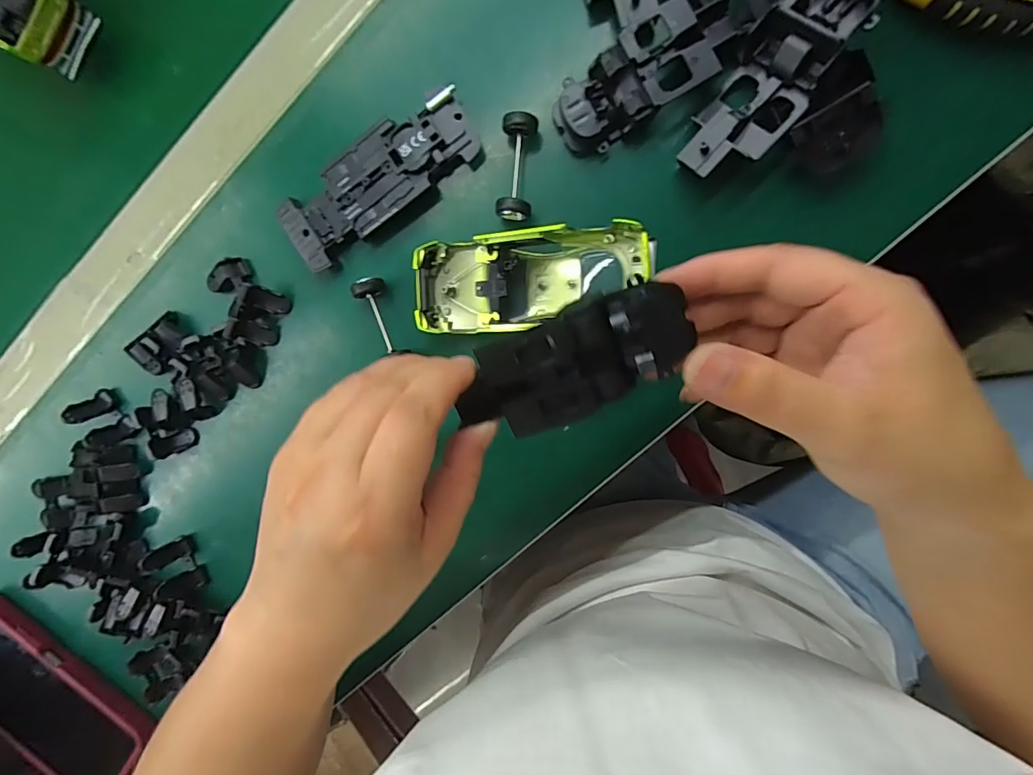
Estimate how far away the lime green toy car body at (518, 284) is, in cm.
26.5
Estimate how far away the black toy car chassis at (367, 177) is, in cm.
28.0
